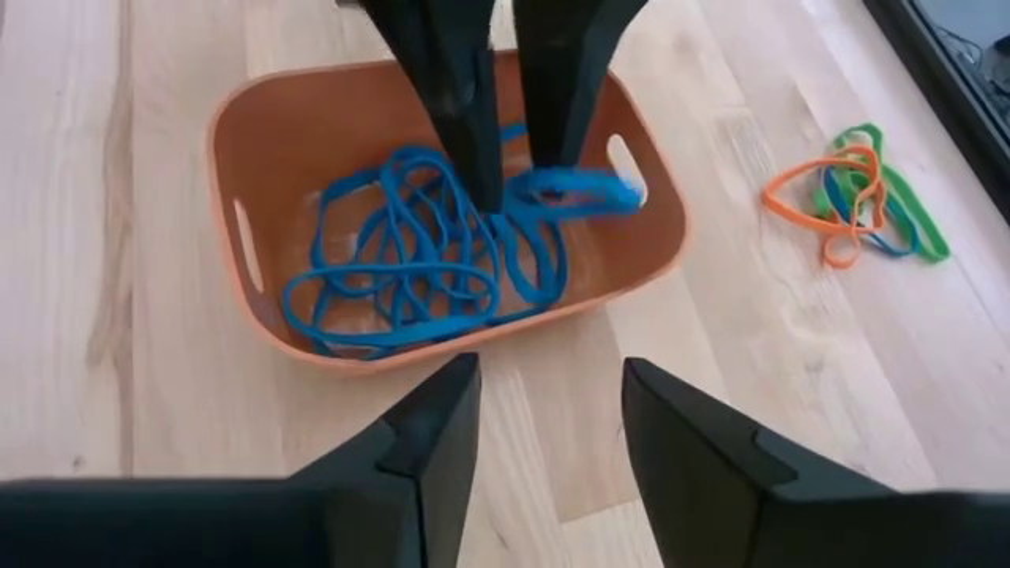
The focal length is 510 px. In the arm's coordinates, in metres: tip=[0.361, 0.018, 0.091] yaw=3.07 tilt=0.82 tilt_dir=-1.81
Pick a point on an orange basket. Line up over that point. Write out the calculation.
Orange basket: at (270, 117)
Spot straight below the gripper: (490, 444)
Error right in the picture ~ -0.087 m
Error up in the picture ~ 0.098 m
Picture right, in the arm's axes = (cos(yaw), sin(yaw)) = (cos(3.07), sin(3.07)) = (-0.997, 0.072)
Picture up, in the arm's axes = (-sin(yaw), cos(yaw)) = (-0.072, -0.997)
Move = error right * picture right + error up * picture up = -0.087 * (-0.997, 0.072) + 0.098 * (-0.072, -0.997) = (0.080, -0.104) m
Goal = tip + move = (0.361, 0.018) + (0.080, -0.104) = (0.441, -0.086) m
Length of the move = sqrt(0.080**2 + (-0.104)**2) = 0.131 m
Lined up to begin with (within 0.02 m)? 0.131 >= 0.02, so no
